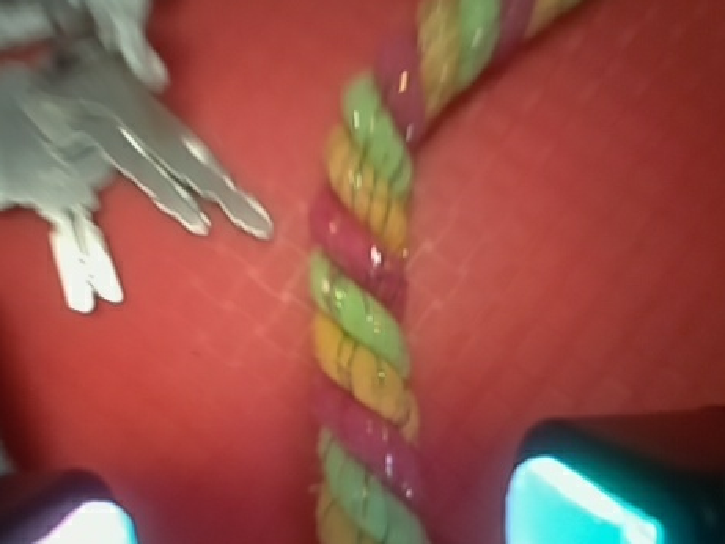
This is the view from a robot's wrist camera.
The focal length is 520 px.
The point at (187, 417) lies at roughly 0.097 m from the camera.
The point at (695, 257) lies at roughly 0.104 m from the camera.
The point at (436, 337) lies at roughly 0.100 m from the camera.
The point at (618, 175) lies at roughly 0.106 m from the camera.
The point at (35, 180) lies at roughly 0.101 m from the camera.
